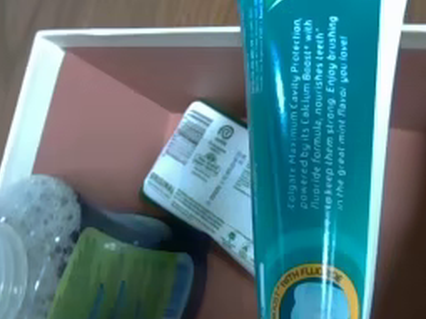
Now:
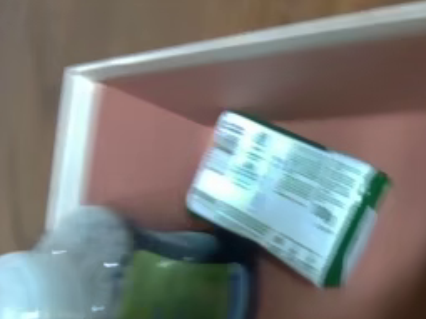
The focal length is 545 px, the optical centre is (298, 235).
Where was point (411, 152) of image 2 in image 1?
hidden
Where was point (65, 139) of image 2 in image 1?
[24, 104]
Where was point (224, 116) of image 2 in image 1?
[193, 105]
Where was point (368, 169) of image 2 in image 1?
hidden
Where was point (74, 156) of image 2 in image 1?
[30, 122]
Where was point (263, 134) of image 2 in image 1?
[229, 128]
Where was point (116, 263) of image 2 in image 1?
[63, 237]
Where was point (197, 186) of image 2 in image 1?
[156, 171]
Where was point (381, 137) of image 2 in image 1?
hidden
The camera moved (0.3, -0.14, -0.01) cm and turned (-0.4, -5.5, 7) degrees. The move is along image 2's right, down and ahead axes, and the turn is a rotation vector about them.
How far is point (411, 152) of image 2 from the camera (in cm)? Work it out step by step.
Match in image 1: hidden, so can't triangulate
Estimated depth ≈ 24.5 cm
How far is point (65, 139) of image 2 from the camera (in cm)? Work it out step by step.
Match in image 1: (24, 104)
Lens distortion: small
With the camera's turn undone = (24, 104) rotated by (0.4, 5.5, -7) degrees = (73, 136)
Shift in x = 73 - 65 = 8 px, too small to triangulate
Estimated depth ≈ 22.9 cm
